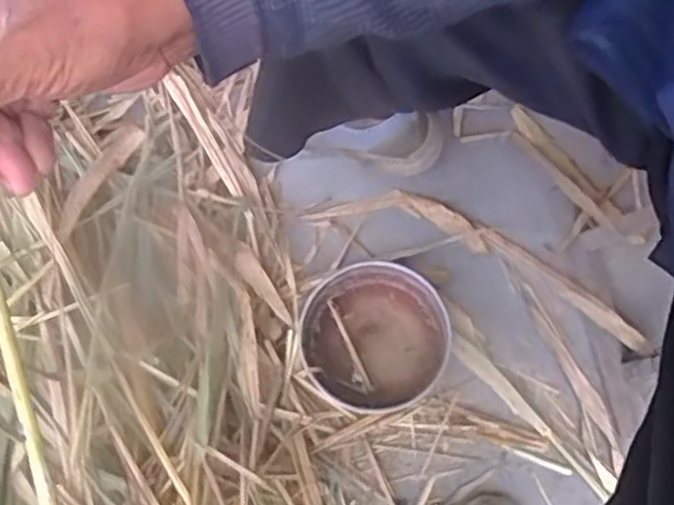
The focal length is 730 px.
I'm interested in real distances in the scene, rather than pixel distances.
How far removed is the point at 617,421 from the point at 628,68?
51.5 centimetres

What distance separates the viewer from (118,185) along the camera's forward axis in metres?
0.847

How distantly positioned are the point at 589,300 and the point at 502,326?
0.102 metres

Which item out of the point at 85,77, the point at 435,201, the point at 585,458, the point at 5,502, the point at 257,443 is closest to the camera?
the point at 85,77

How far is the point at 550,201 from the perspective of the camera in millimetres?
877

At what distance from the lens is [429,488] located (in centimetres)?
80.7

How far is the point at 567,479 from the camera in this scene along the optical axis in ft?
2.614

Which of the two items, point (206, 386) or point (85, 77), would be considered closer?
point (85, 77)

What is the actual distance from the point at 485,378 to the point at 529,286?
0.117m

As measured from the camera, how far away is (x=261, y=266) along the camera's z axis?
86.1 centimetres

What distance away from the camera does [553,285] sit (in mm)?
837

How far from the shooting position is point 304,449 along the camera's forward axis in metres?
0.768

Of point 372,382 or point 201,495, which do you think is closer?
point 201,495

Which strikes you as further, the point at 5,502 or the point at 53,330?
the point at 53,330

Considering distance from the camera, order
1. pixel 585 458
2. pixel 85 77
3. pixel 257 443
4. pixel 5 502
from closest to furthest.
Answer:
1. pixel 85 77
2. pixel 5 502
3. pixel 257 443
4. pixel 585 458

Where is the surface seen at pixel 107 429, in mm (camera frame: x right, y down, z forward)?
(-228, 176, 718)

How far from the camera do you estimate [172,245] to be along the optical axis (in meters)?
0.841

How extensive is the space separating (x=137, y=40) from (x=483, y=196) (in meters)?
0.644

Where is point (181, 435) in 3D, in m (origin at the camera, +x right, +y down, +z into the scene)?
(-0.159, 0.187, 0.738)

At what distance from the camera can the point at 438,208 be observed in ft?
2.883

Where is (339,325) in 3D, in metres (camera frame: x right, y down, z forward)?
(0.003, 0.085, 0.838)

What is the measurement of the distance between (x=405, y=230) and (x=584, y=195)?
215mm
